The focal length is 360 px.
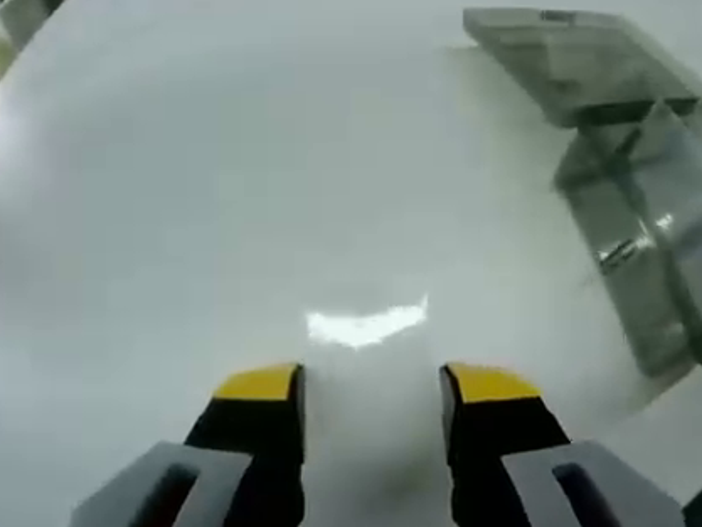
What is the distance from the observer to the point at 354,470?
0.120m

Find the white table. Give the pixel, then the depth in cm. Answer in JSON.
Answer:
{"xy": [154, 159], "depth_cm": 19.0}

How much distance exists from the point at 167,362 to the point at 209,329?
0.027 m

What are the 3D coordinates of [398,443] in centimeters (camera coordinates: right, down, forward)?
(1.7, 6.9, 12.3)

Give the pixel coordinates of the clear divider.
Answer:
[686, 223]

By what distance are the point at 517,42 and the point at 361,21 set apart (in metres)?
0.124

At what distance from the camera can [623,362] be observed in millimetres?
120

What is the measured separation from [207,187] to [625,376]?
22.4cm

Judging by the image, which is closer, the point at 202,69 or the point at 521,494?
the point at 521,494

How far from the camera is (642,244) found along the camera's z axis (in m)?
0.138

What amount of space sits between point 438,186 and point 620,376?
12.6 centimetres

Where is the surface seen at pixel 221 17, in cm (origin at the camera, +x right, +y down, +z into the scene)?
(-12.5, -22.1, 25.8)

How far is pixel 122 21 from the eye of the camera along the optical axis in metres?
0.302

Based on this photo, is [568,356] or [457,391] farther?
[568,356]

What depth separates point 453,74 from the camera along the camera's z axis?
197 mm

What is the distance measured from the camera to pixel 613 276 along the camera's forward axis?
13.5 cm

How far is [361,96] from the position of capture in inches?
7.62

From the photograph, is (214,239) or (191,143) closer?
(214,239)

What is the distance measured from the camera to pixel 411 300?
0.145m
